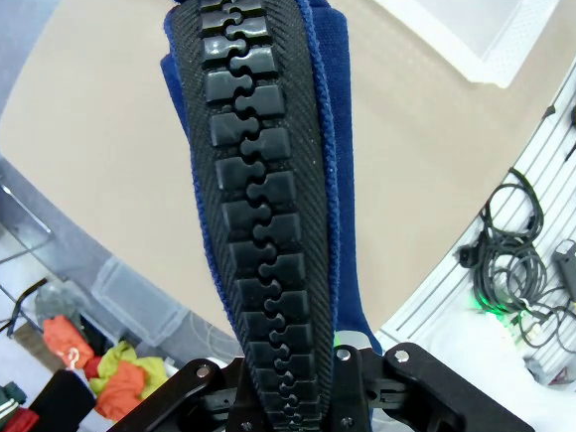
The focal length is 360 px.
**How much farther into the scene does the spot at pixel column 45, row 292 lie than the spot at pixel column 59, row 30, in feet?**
My estimate is 3.1 feet.

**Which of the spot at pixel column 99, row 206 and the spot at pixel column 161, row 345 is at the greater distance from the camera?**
The spot at pixel column 161, row 345 lies farther out.

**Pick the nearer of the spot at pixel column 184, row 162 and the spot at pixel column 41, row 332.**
Closer: the spot at pixel column 184, row 162

